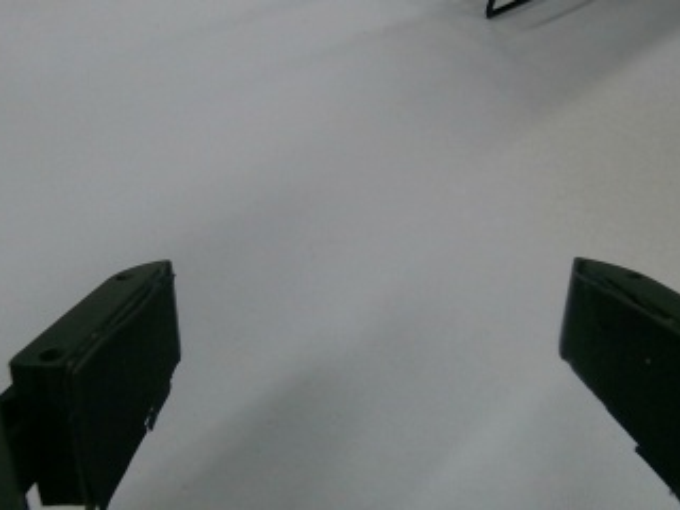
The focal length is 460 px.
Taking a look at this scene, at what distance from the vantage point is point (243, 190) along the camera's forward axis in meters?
0.191

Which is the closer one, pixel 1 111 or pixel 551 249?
pixel 551 249

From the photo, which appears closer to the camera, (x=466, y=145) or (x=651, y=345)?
(x=651, y=345)

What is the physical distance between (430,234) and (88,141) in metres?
0.157

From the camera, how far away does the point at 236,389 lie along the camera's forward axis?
5.49 inches

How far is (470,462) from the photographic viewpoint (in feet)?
0.434

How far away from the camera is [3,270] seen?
158 millimetres

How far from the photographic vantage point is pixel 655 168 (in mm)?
220

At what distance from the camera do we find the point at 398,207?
0.628 feet

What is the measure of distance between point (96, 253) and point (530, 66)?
249 mm

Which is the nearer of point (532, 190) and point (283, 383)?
point (283, 383)

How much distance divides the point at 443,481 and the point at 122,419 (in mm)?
94

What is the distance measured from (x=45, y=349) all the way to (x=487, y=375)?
12.7 centimetres

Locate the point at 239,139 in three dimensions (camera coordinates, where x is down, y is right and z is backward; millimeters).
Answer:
(-54, -47, -211)

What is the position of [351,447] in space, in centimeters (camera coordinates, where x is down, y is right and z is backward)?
(5.5, 0.3, -13.2)

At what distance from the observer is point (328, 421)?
0.445ft

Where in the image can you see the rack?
[508, 7]

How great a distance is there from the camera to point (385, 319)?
158mm
